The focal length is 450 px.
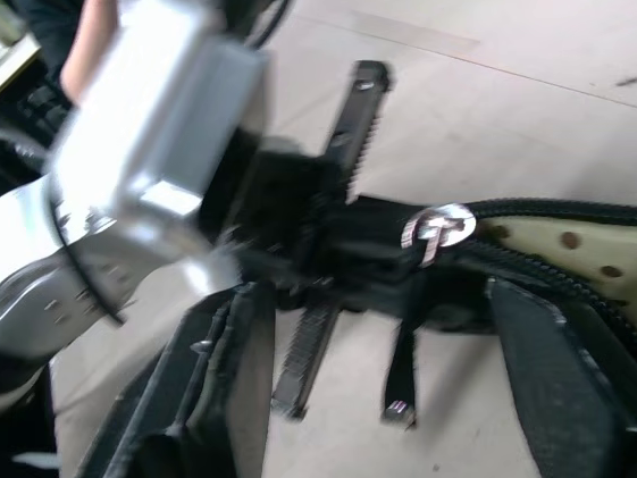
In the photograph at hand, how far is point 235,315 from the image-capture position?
7.6cm

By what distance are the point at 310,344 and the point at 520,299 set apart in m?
0.08

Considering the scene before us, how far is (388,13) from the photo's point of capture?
0.39 metres

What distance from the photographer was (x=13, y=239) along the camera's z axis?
7.40 inches

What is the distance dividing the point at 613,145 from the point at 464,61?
0.12 m

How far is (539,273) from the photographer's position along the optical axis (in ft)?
0.32

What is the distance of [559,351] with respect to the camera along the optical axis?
0.227 ft

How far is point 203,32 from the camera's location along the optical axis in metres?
0.09

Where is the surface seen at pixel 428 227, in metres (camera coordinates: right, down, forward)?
(0.027, -0.003, 0.111)

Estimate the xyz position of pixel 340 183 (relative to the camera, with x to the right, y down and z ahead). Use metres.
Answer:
(0.007, -0.018, 0.144)

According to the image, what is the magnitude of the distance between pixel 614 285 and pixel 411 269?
0.05 metres

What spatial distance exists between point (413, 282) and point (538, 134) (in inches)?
6.58

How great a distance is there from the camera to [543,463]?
0.07 m

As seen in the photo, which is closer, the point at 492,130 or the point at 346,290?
the point at 346,290

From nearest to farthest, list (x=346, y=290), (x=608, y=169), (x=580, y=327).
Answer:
(x=580, y=327)
(x=346, y=290)
(x=608, y=169)

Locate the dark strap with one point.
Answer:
[401, 369]

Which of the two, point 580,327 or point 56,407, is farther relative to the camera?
point 56,407

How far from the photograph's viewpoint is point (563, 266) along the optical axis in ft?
0.33
